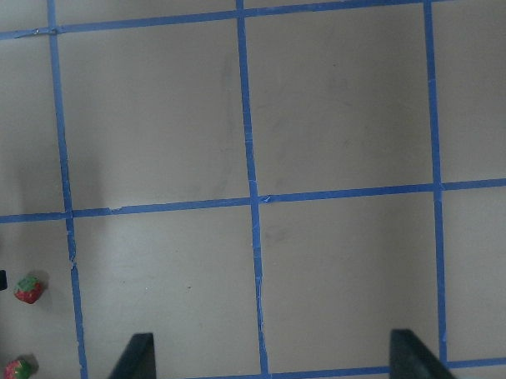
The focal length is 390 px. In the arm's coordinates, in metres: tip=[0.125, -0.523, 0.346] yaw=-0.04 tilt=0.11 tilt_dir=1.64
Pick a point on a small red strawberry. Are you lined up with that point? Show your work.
Small red strawberry: at (28, 289)
Spot straight below the gripper: (256, 246)
Offset right in the image ≈ -0.293 m
Offset up in the image ≈ -0.049 m
Image right, in the arm's axes = (cos(yaw), sin(yaw)) = (cos(-0.04), sin(-0.04)) = (0.999, -0.040)
Image up, in the arm's axes = (-sin(yaw), cos(yaw)) = (0.040, 0.999)
Move = offset right × image right + offset up × image up = -0.293 × (0.999, -0.040) + (-0.049) × (0.040, 0.999) = (-0.295, -0.037) m
New position = tip + move = (0.125, -0.523) + (-0.295, -0.037) = (-0.170, -0.560) m
Length of the move = √((-0.295)² + (-0.037)²) = 0.297 m
Lined up (within 0.02 m)? 0.297 ≥ 0.02, so no
